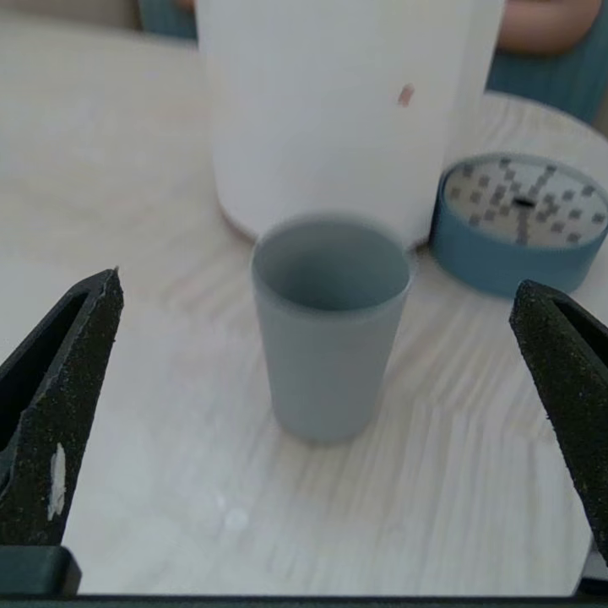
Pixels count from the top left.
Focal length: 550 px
The estimated width of the grey-green cup at pixel x=328, y=324 is 69 mm.
Between the round perforated drip tray at pixel x=520, y=221 and the grey-green cup at pixel x=328, y=324, the one lying at greater depth is the round perforated drip tray.
From one end to the other, the grey-green cup at pixel x=328, y=324 is roughly 130 mm.
